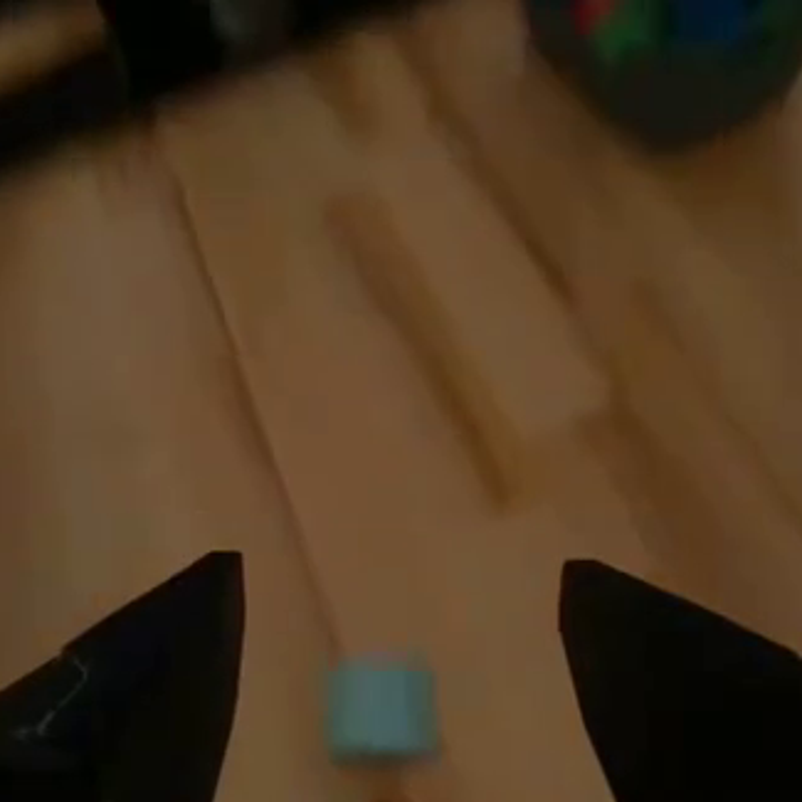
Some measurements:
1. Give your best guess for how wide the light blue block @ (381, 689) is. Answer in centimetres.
3.4 cm
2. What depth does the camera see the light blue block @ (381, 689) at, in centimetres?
26.1 cm
